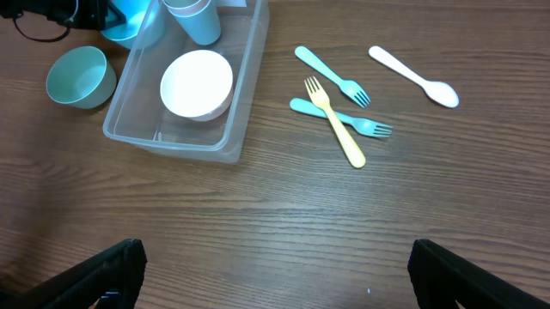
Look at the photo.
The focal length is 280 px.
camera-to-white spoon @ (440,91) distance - 41 cm
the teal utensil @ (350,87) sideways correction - right 12 cm
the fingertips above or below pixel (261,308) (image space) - above
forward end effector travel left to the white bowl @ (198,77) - 39 cm
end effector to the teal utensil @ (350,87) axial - 37 cm
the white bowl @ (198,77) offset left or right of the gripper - left 12 cm
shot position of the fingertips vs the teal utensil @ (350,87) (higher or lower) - lower
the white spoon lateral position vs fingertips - right 25 cm
